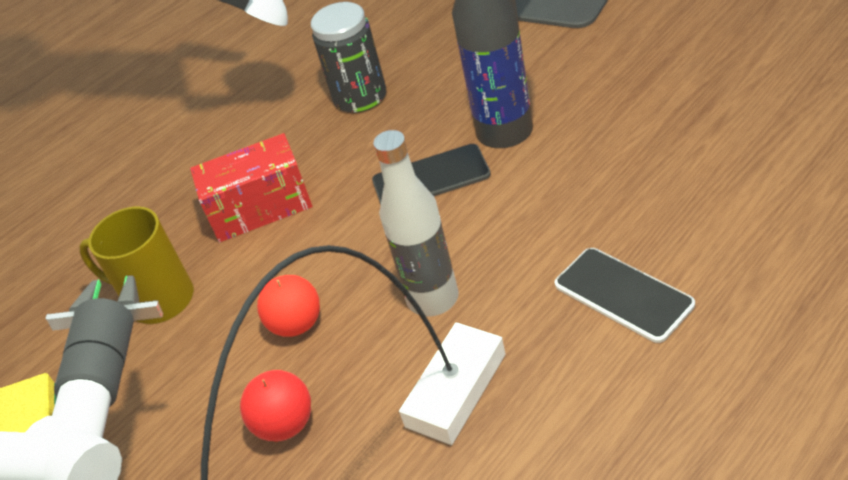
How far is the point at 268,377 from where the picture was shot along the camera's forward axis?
1005 millimetres

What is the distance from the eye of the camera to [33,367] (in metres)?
1.17

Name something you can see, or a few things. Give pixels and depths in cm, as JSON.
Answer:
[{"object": "jar", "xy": [348, 57], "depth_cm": 131.8}, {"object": "phone", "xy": [625, 294], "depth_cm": 106.5}]

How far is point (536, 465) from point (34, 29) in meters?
1.24

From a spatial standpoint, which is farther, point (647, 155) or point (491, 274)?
point (647, 155)

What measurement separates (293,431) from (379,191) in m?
0.37

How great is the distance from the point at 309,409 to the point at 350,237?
27.2cm

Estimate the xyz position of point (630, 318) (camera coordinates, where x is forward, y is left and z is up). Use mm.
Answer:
(1042, -215, -82)

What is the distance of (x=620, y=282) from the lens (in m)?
1.08

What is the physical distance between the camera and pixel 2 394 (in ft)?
3.65

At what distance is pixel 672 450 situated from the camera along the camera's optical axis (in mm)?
936

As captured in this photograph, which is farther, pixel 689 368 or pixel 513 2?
pixel 513 2

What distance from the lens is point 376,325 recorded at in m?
1.11

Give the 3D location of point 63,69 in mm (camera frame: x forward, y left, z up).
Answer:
(1618, 583, 276)

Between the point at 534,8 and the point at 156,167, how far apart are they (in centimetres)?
59.0

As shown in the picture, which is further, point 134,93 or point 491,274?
point 134,93

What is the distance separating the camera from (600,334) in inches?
41.14

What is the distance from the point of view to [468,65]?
47.32 inches
